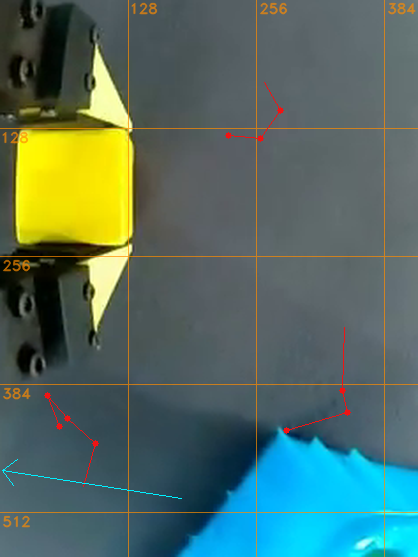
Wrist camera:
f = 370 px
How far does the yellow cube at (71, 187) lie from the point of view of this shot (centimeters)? 9.5 centimeters
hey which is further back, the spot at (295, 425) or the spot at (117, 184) the spot at (295, 425)
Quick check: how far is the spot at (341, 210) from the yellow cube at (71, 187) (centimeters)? 9.7 centimeters
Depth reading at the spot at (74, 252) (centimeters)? 9.5 centimeters
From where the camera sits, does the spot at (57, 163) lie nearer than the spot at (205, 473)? yes
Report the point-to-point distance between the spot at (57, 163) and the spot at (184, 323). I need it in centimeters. 6.9 centimeters
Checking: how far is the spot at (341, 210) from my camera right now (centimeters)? 13.4 centimeters
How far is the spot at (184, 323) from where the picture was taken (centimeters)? 13.2 centimeters
